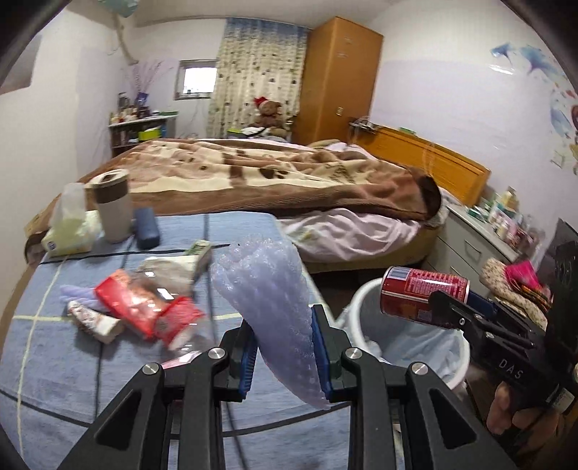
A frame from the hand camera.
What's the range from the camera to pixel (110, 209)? That's 31.4 centimetres.
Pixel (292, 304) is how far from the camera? It's about 9.9 centimetres away.
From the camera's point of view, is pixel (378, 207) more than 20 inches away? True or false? True
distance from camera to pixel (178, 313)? Approximately 20.2 centimetres.
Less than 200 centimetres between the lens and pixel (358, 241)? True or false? True
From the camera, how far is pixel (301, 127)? Around 215.3 centimetres.
